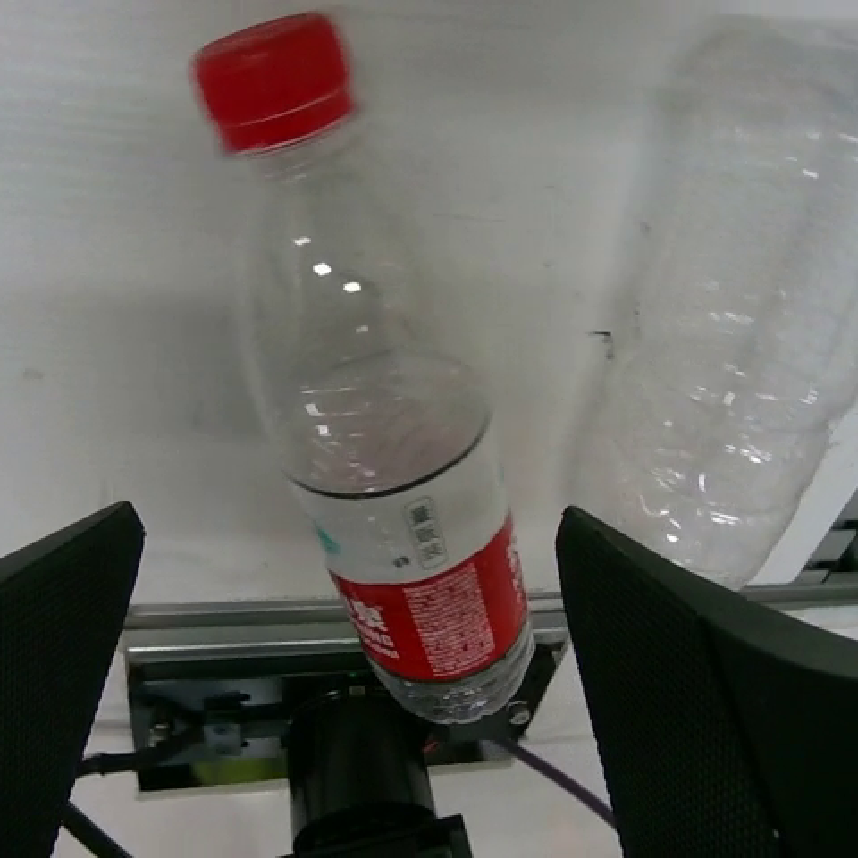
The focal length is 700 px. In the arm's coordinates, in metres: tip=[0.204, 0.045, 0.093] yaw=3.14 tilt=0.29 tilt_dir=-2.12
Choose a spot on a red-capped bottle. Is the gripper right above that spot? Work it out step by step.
Red-capped bottle: at (378, 420)
Where the gripper would land: (330, 425)
Gap right in the image ≈ 0.012 m
Gap up in the image ≈ 0.001 m
Image right, in the arm's axes = (cos(yaw), sin(yaw)) = (cos(3.14), sin(3.14)) = (-1.000, 0.002)
Image up, in the arm's axes = (-sin(yaw), cos(yaw)) = (-0.002, -1.000)
Move = gap right × image right + gap up × image up = 0.012 × (-1.000, 0.002) + 0.001 × (-0.002, -1.000) = (-0.012, -0.001) m
Goal = tip + move = (0.204, 0.045) + (-0.012, -0.001) = (0.192, 0.044) m
Distance to move = √((-0.012)² + (-0.001)²) = 0.012 m
Lined up (within 0.02 m)? 0.012 < 0.02, so yes
